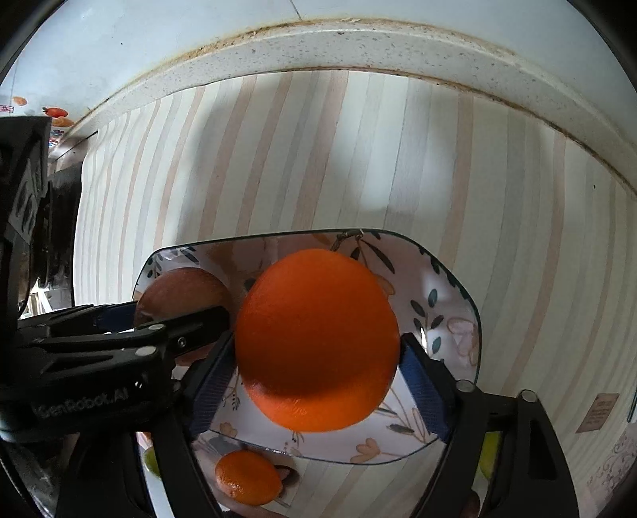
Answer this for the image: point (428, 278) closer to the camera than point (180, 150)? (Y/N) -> Y
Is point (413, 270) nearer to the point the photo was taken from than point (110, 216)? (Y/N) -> Y
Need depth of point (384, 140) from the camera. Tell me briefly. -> 13.4 centimetres from the camera.
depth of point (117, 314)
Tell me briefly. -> Maybe 12.2 centimetres.
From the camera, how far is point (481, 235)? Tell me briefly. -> Maybe 12.1 centimetres.
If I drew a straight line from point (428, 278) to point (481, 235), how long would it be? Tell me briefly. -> Around 5.1 centimetres, point to point.
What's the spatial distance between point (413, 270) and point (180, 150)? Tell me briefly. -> 21.7 centimetres
